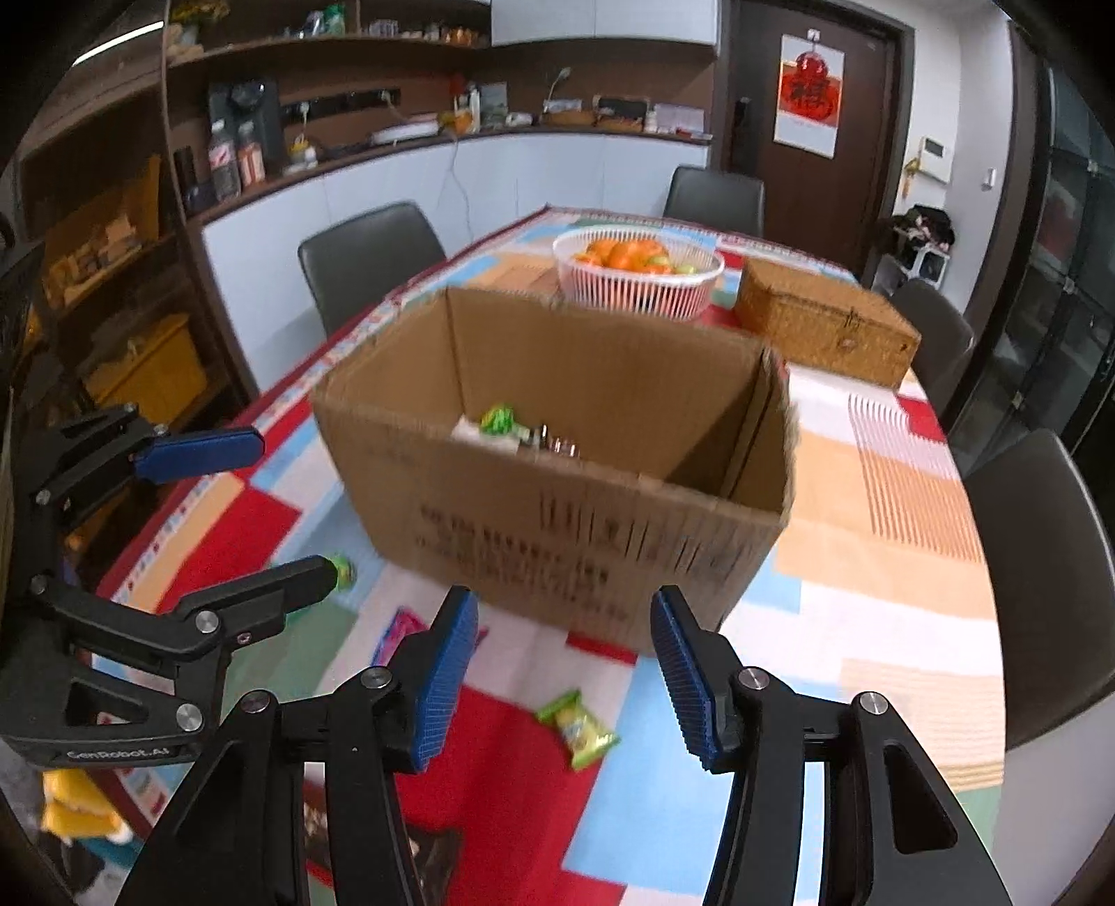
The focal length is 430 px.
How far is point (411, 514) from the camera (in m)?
0.22
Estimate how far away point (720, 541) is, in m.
0.15
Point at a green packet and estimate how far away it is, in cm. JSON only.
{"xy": [586, 737], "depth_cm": 20.7}
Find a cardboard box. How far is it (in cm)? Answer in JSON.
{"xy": [598, 375], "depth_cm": 28.7}
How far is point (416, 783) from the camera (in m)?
0.19
